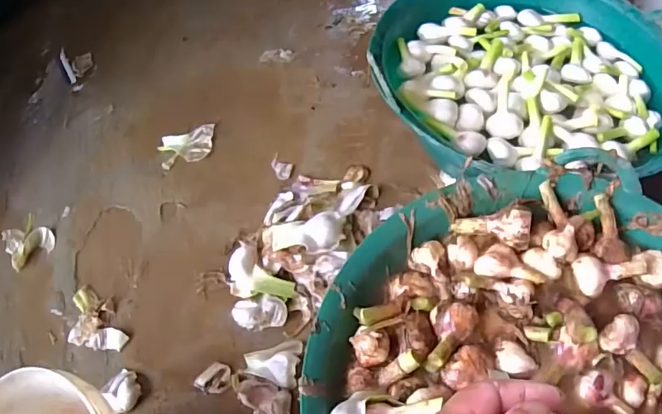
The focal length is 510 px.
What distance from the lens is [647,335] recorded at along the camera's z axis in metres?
0.502

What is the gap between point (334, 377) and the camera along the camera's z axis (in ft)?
1.699

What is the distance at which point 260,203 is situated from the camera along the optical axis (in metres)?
0.871

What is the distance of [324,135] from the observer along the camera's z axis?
947 mm

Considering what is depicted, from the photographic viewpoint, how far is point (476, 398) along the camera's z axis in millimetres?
217

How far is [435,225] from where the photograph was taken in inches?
23.80

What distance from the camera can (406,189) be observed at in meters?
0.849

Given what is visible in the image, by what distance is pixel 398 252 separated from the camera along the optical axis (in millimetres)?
596

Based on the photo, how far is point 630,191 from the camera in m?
0.572
